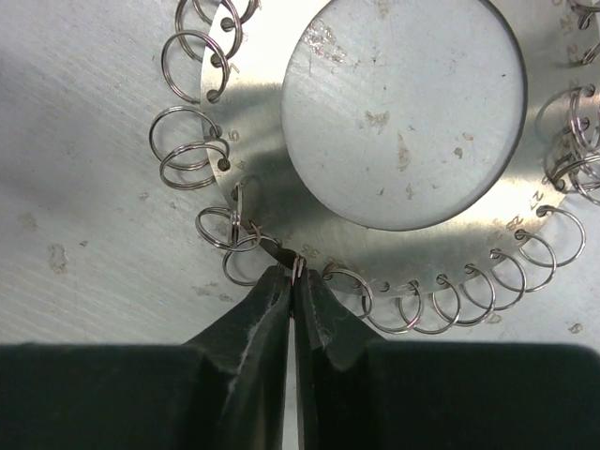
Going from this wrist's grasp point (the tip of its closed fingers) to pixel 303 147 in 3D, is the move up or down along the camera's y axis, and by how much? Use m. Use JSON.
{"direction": "up", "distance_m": 0.045}

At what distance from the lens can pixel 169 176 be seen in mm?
145

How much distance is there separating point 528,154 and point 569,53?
0.119ft

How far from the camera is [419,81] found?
0.14 m

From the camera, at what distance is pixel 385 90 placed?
0.14 meters

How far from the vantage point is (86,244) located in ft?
0.49

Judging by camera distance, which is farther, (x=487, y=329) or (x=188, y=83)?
(x=487, y=329)

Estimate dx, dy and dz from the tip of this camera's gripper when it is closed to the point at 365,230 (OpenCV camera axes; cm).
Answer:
(2.8, -1.6, 0.4)

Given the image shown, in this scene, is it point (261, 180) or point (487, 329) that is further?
point (487, 329)

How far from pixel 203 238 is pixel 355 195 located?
59 mm

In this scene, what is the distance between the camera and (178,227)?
150 millimetres

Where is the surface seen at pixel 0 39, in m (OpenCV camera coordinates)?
(-0.097, -0.060, 0.130)

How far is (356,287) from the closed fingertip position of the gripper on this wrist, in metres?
0.03

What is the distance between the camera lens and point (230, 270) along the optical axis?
0.511ft

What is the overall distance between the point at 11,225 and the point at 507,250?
0.19 m

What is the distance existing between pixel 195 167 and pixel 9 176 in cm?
6.5

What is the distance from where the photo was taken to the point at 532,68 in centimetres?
14.1

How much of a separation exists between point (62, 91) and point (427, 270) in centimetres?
14.6

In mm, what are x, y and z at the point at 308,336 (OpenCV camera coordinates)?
(2, 23, 83)

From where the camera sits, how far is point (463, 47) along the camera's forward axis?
13.9 cm

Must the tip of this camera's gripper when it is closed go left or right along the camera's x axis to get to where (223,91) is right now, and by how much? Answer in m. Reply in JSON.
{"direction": "left", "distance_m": 0.022}

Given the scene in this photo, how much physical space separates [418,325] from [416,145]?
7.3 cm

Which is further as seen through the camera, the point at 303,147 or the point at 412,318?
the point at 412,318

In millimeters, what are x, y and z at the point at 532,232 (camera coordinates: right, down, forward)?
(91, 3, 158)

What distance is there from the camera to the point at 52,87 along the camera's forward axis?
0.14 metres
